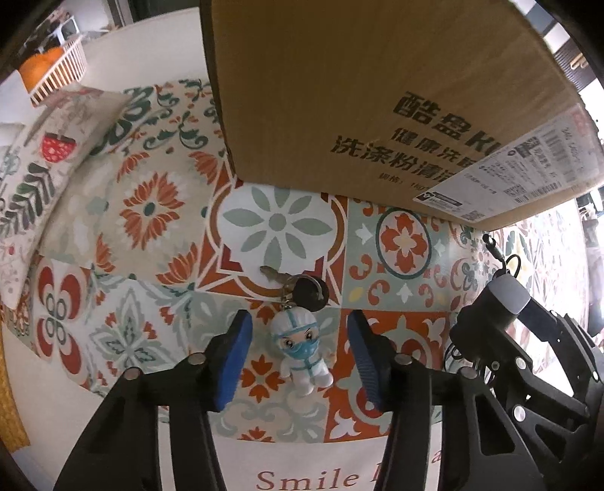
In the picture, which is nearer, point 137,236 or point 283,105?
point 283,105

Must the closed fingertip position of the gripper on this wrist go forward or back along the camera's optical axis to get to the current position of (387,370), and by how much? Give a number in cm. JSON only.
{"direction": "back", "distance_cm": 6.0}

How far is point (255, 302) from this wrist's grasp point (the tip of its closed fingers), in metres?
0.029

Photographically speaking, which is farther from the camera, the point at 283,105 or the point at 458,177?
the point at 458,177

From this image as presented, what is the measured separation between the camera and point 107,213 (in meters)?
0.132

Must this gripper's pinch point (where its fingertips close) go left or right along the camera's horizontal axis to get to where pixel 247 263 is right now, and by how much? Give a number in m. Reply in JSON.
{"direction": "left", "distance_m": 0.032}

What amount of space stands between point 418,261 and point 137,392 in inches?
7.17

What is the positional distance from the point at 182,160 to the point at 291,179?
8.7cm

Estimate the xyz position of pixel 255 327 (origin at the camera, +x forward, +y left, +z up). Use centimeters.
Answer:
(13.5, 2.7, -4.3)

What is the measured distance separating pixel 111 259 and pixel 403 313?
0.701ft

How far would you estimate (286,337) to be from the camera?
0.113 metres

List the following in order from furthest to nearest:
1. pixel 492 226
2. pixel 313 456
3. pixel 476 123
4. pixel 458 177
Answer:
1. pixel 492 226
2. pixel 313 456
3. pixel 458 177
4. pixel 476 123

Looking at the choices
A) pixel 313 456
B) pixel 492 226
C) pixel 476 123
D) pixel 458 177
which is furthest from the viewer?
pixel 492 226

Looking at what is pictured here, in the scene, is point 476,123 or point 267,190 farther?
point 267,190

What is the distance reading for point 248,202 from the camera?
14.8cm

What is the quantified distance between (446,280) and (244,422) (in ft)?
0.598

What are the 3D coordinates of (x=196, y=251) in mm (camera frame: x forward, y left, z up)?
(138, 65, 3)

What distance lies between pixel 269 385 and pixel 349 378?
53 mm

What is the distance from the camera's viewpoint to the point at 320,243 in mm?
150

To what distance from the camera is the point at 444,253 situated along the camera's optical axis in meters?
0.163

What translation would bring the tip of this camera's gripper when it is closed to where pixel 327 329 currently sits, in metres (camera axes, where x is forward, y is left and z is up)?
(0.010, -0.018, -0.011)

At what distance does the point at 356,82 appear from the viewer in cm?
6.1

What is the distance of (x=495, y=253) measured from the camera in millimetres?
121

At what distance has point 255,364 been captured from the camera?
13.1 cm

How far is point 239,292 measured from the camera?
0.138 metres

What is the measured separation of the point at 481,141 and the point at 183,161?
0.609 ft

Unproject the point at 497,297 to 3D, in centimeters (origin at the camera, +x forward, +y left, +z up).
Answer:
(8.7, -10.3, -2.1)
